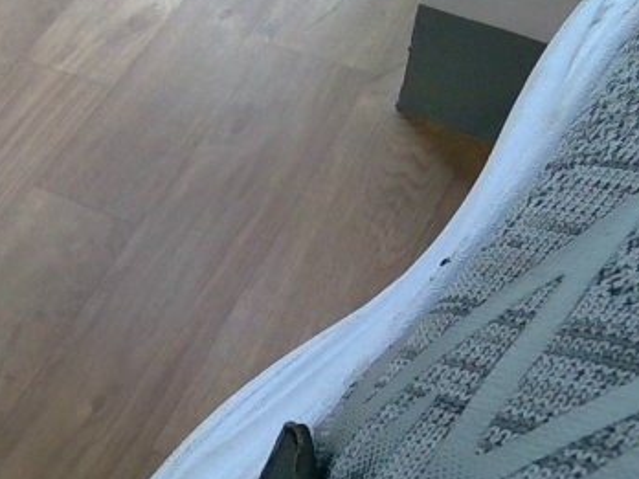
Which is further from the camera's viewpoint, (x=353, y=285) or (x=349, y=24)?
(x=349, y=24)

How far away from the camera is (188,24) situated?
0.78m

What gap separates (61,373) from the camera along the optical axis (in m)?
0.54

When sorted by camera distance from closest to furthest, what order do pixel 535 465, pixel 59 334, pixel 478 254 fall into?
pixel 535 465, pixel 478 254, pixel 59 334

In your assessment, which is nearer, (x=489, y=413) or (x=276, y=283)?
(x=489, y=413)

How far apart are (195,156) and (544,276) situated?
604mm

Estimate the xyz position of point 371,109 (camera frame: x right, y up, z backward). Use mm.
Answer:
(48, 123, -719)

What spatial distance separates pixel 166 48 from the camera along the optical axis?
760 millimetres

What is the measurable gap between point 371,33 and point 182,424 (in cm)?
46.2

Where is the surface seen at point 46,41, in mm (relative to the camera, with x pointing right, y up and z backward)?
(-287, 208, -761)

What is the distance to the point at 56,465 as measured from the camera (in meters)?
0.50

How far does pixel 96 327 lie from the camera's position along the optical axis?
0.57m

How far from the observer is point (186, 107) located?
71.2 cm

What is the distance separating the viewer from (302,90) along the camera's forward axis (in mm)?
732

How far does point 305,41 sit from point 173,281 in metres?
0.32

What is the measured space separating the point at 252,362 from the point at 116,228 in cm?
17.7

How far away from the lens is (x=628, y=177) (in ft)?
0.34

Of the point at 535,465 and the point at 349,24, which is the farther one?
the point at 349,24

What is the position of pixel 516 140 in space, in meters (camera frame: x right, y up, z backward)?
(0.040, 0.020, -0.154)

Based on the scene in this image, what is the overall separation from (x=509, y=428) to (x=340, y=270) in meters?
0.53

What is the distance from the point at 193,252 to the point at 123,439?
0.552ft

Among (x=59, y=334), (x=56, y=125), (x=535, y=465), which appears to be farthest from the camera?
(x=56, y=125)

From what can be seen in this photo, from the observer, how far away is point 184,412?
52.3 cm
